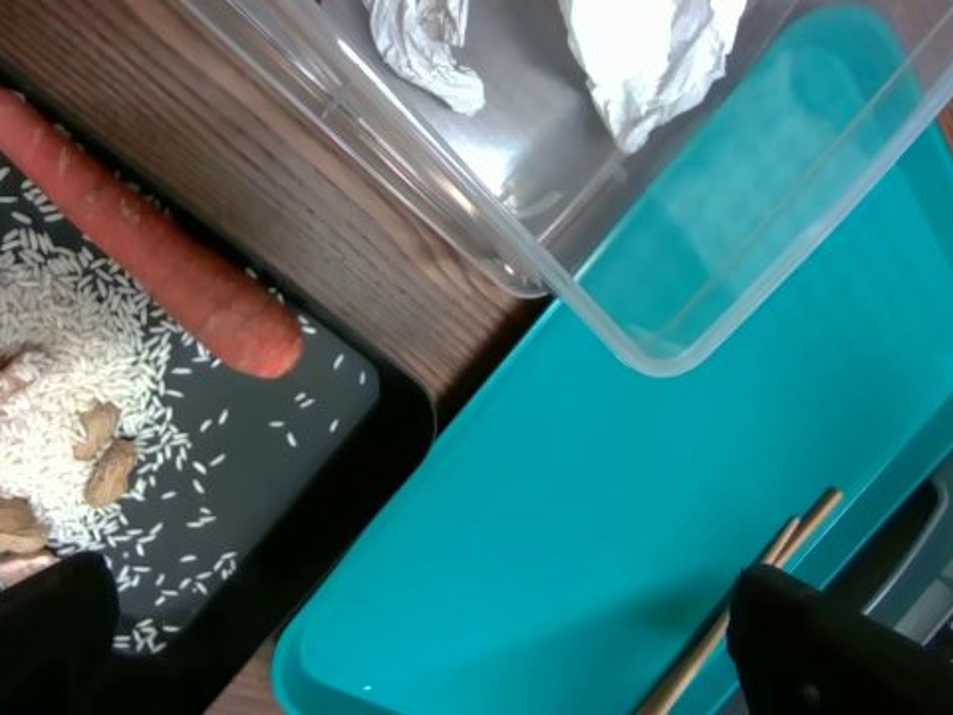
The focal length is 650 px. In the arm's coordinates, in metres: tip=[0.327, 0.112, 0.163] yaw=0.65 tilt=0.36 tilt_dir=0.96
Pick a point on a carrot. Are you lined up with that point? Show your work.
Carrot: at (199, 286)
Where the gripper would land: (282, 322)
Gap right in the image ≈ -0.025 m
Gap up in the image ≈ 0.014 m
Image right, in the arm's axes = (cos(yaw), sin(yaw)) = (cos(0.65), sin(0.65)) = (0.796, 0.605)
Image up, in the arm's axes = (-sin(yaw), cos(yaw)) = (-0.605, 0.796)
Move = gap right × image right + gap up × image up = -0.025 × (0.796, 0.605) + 0.014 × (-0.605, 0.796) = (-0.028, -0.004) m
Goal = tip + move = (0.327, 0.112) + (-0.028, -0.004) = (0.299, 0.108) m
Distance to move = √((-0.028)² + (-0.004)²) = 0.028 m
Lined up (within 0.02 m)? 0.028 ≥ 0.02, so no
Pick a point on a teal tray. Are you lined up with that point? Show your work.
Teal tray: at (517, 598)
Where the gripper would land: (282, 322)
Gap right in the image ≈ 0.116 m
Gap up in the image ≈ -0.171 m
Image right, in the arm's axes = (cos(yaw), sin(yaw)) = (cos(0.65), sin(0.65)) = (0.796, 0.605)
Image up, in the arm's axes = (-sin(yaw), cos(yaw)) = (-0.605, 0.796)
Move = gap right × image right + gap up × image up = 0.116 × (0.796, 0.605) + (-0.171) × (-0.605, 0.796) = (0.196, -0.066) m
Goal = tip + move = (0.327, 0.112) + (0.196, -0.066) = (0.523, 0.046) m
Distance to move = √(0.196² + (-0.066)²) = 0.207 m
Lined up (within 0.02 m)? 0.207 ≥ 0.02, so no
